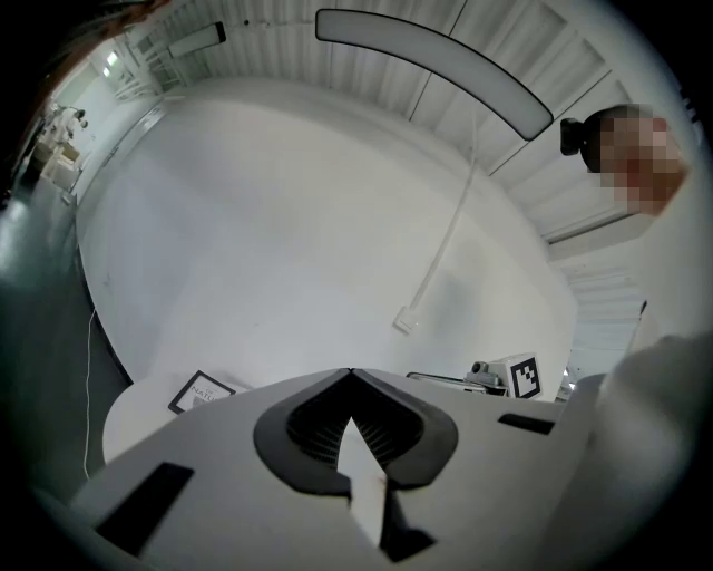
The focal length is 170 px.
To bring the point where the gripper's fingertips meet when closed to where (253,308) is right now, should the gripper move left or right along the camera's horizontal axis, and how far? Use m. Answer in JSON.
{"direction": "left", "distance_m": 0.442}

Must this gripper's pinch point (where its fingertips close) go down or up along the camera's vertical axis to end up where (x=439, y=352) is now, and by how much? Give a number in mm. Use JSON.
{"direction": "down", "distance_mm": 276}

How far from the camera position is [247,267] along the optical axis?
657mm

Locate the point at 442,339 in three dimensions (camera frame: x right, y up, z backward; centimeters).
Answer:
(42.2, -26.5, -74.8)

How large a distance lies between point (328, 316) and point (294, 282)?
0.20 meters

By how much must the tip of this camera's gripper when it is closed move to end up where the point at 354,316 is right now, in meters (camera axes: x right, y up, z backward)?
(-0.014, -0.076, -0.585)

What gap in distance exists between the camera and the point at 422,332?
73.3cm

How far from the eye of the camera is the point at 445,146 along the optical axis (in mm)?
917

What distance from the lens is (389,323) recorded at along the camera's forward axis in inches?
28.08

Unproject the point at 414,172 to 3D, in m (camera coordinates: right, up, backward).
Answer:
(0.336, 0.649, -0.830)

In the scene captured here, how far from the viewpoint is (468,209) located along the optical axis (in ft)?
2.85

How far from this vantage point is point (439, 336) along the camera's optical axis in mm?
746

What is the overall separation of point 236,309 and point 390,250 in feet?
2.39

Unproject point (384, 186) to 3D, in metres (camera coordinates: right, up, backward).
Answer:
(0.146, 0.507, -0.785)

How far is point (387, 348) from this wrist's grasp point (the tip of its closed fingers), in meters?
0.64

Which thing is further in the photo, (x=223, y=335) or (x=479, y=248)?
(x=479, y=248)

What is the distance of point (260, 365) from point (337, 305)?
0.42 m

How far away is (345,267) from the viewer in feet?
2.34

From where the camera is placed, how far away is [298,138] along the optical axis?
755 millimetres

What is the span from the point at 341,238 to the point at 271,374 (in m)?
0.66

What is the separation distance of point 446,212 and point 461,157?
598 millimetres

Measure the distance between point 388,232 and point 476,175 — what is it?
92.0 centimetres

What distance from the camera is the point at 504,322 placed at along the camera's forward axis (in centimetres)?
83.2
